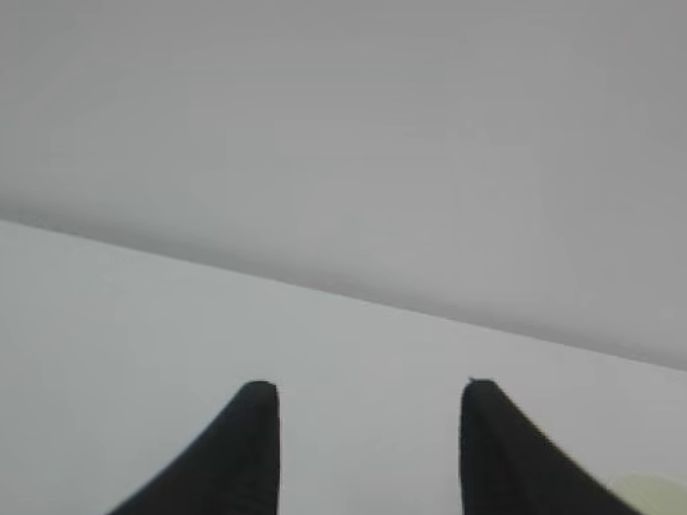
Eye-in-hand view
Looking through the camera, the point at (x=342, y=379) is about 39.8 centimetres away.
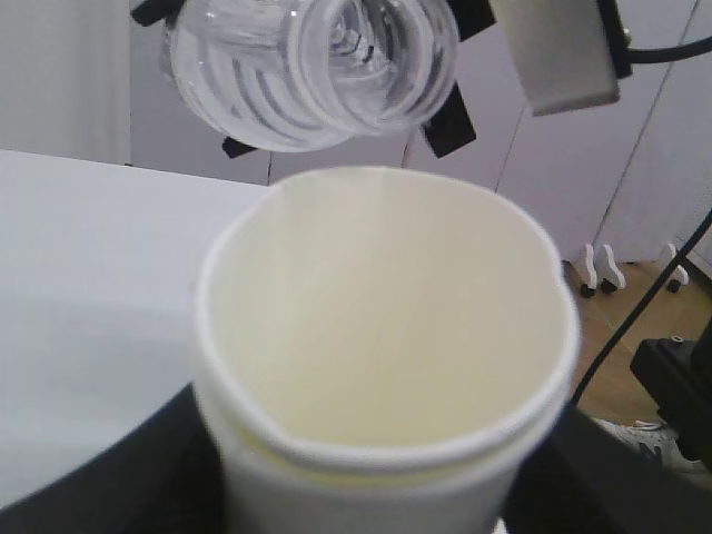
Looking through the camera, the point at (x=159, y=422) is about 8.8 centimetres away.
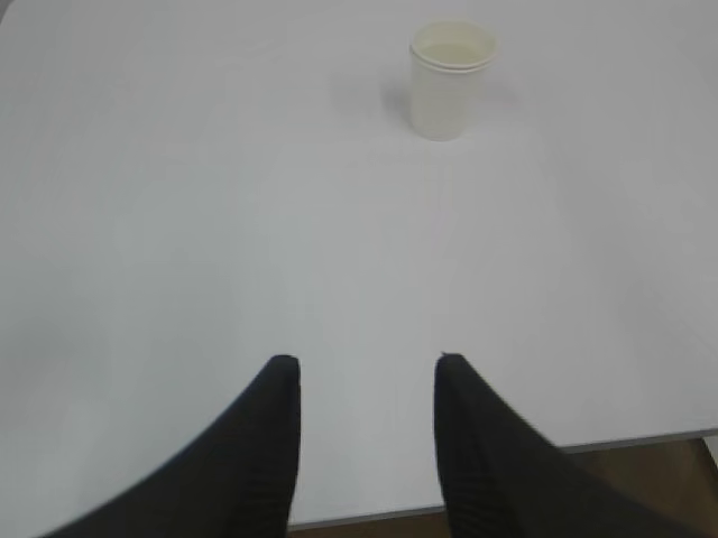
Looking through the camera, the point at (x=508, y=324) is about 39.4 centimetres away.
